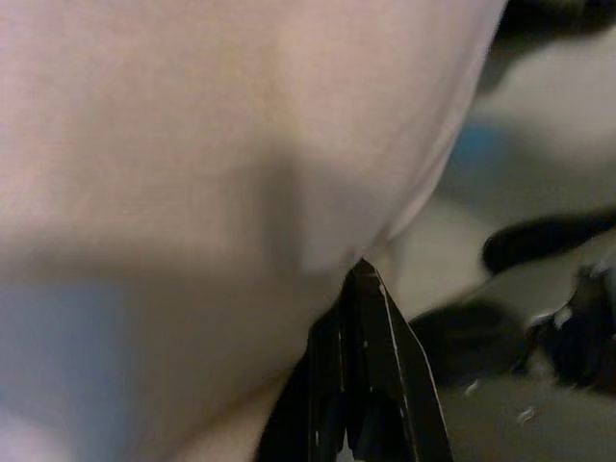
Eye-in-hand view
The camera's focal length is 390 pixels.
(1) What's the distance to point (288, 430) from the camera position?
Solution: Point (288, 430) sits about 6.5 centimeters away.
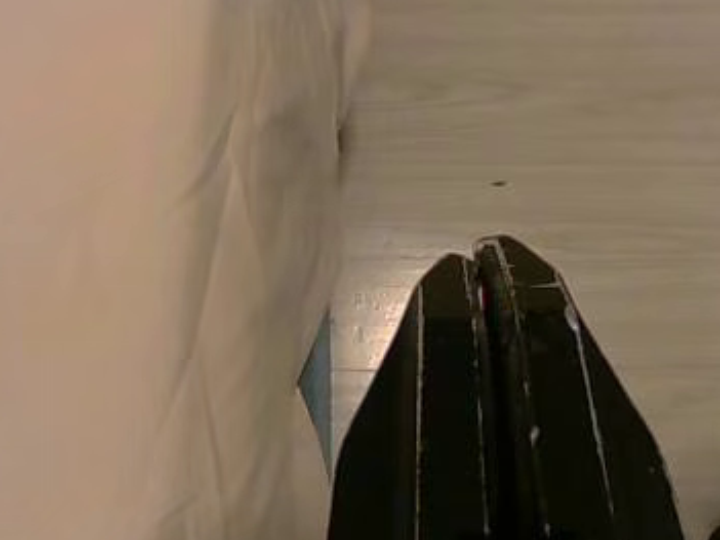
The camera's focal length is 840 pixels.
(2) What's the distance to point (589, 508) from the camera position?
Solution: Point (589, 508) sits about 6.8 centimeters away.
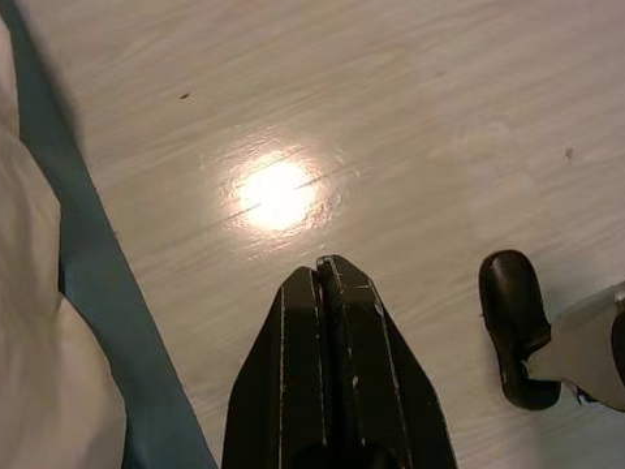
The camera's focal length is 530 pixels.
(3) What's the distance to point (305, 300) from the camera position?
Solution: Point (305, 300) sits about 8.7 centimeters away.
